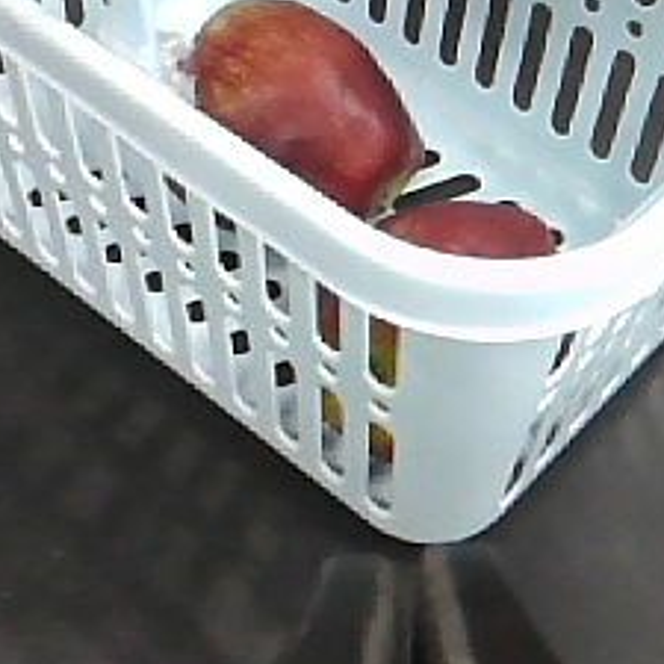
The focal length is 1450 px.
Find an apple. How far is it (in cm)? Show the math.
Location: (281, 75)
Edges: (208, 23), (413, 166)
Apparent size = √((413 - 208)² + (166 - 23)²) = 250 px
Physical size ≈ 7.5 cm
Depth = focal length × physical size / apparent size = 1450 × 7.5 / 250 = 43.5 cm
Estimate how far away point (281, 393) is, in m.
0.40
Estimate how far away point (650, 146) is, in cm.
46.9
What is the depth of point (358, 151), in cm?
43.0
